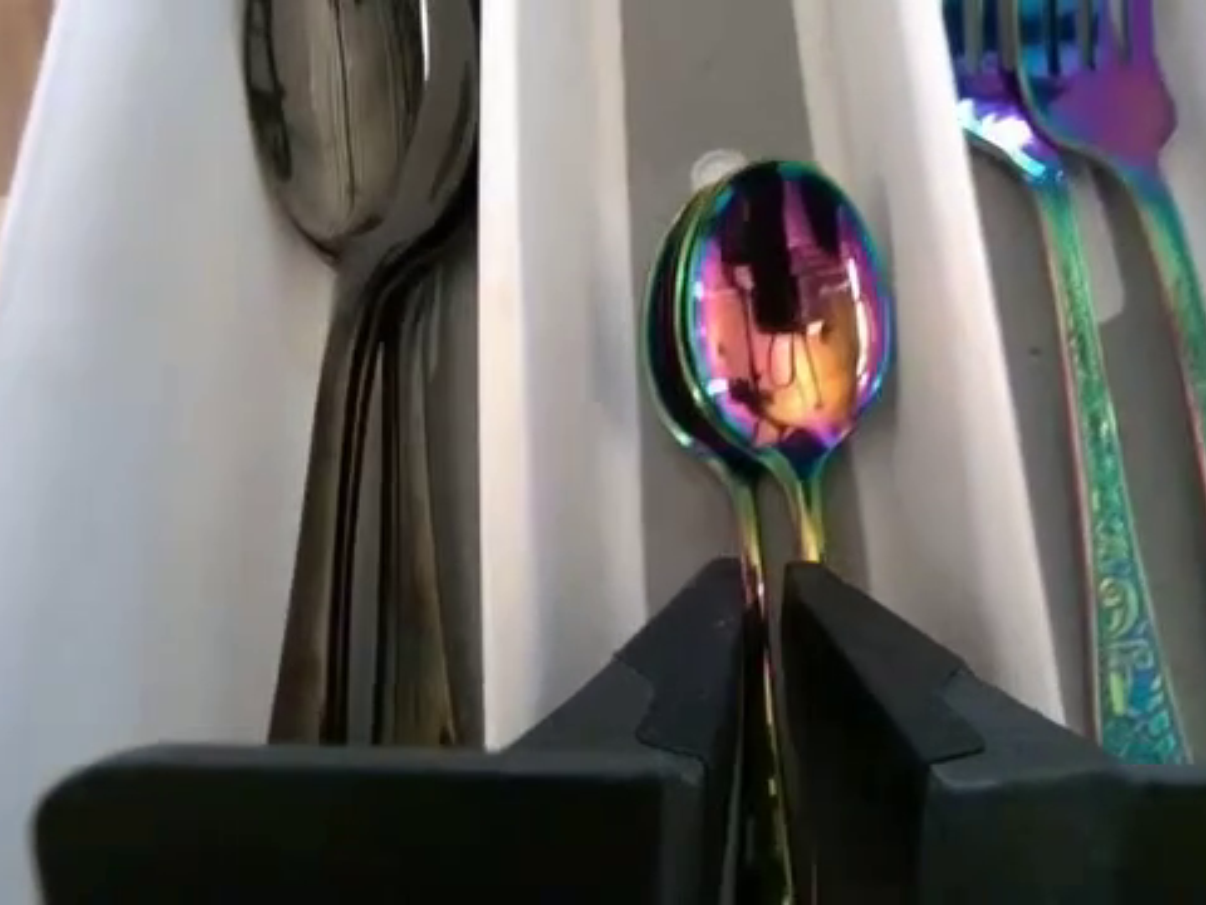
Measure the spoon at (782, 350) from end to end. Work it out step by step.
Physical size ≈ 4.6 cm
Edges: (782, 162), (782, 486)
Size in pixels = 486 - 162 = 324 px
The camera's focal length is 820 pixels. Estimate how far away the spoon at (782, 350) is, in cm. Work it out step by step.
Distance from the camera = focal length × physical size / size in pixels = 820 × 4.6 / 324 = 11.6 cm
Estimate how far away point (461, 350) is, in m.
0.142
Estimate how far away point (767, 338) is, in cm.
11.2
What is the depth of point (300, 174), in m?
0.139
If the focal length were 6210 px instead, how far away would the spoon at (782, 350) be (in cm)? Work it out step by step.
Distance from the camera = focal length × physical size / size in pixels = 6210 × 4.6 / 324 = 88.2 cm
